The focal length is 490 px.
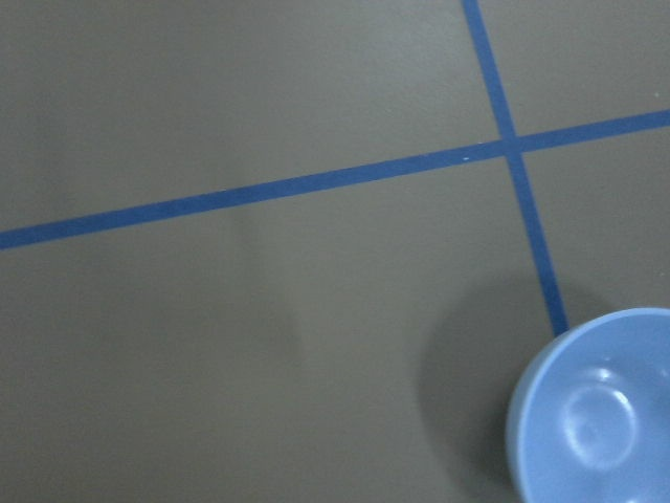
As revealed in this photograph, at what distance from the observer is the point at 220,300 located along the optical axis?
27.1 centimetres

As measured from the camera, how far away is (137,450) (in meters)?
0.260

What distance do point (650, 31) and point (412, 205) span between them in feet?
0.618

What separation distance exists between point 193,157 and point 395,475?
0.210 meters

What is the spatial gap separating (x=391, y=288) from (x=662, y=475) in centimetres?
17.6

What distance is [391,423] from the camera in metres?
0.268

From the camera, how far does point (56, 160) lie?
275 millimetres

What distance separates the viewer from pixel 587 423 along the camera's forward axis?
264 millimetres

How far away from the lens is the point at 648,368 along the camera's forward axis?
0.256 metres

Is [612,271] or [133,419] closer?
[133,419]

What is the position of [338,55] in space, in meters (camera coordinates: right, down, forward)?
(0.002, -0.118, 0.289)

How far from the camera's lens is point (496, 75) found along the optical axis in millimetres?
292

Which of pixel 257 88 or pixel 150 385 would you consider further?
pixel 257 88

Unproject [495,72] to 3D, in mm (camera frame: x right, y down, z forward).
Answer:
(97, -109, 293)

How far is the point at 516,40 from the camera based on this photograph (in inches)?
11.62

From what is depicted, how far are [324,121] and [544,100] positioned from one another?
0.439ft

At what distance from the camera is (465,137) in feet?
0.943

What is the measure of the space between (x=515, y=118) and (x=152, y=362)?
0.825 feet

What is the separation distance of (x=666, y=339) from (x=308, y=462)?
195mm

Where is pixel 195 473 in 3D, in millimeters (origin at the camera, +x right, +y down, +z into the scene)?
(-75, 118, 260)
